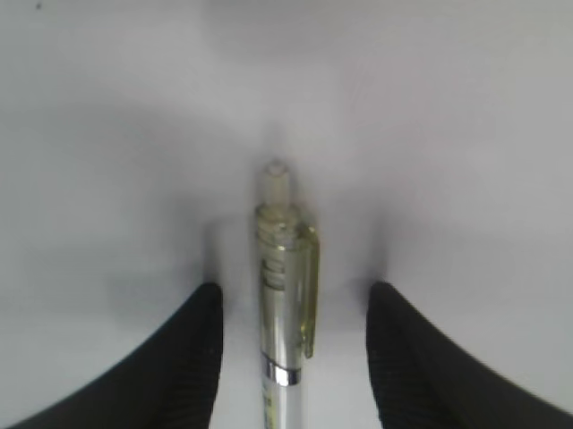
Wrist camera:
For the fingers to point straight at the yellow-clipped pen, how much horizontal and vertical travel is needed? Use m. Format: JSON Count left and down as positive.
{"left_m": 0.002, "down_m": -0.019}
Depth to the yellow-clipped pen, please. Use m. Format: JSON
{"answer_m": 0.106}
